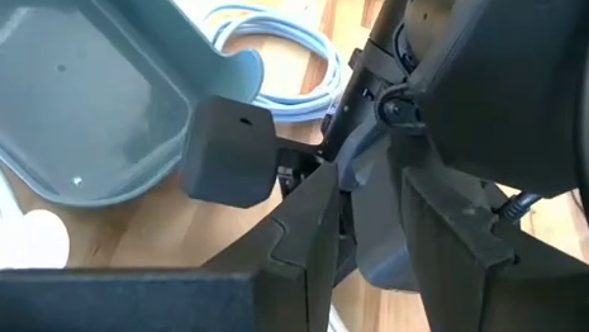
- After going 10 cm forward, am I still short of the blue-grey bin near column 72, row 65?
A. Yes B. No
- A
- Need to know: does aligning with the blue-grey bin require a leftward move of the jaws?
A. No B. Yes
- B
